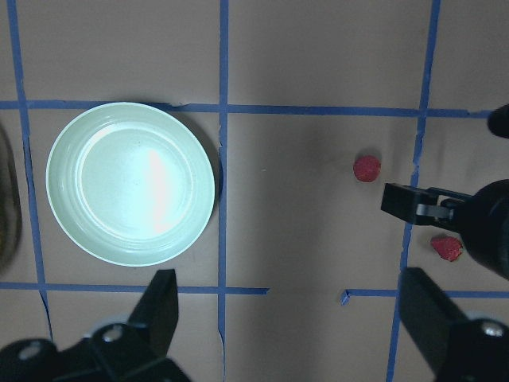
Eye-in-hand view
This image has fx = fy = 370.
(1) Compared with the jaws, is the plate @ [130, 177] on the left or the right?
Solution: left
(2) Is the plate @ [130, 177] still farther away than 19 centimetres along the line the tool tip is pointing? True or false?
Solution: true
